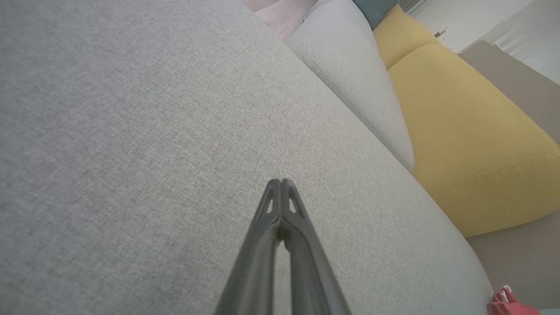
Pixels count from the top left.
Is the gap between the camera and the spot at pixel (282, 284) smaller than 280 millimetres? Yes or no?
yes
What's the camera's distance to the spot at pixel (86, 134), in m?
The camera is 0.115 metres from the spot at pixel (86, 134).
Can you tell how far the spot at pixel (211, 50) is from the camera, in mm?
About 211 millimetres from the camera.
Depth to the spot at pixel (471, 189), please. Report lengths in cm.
61.9 centimetres.
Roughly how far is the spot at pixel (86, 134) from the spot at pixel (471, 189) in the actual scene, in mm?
Roughly 851 millimetres in a straight line.
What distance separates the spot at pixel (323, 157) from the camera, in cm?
It's about 24.5 centimetres away.
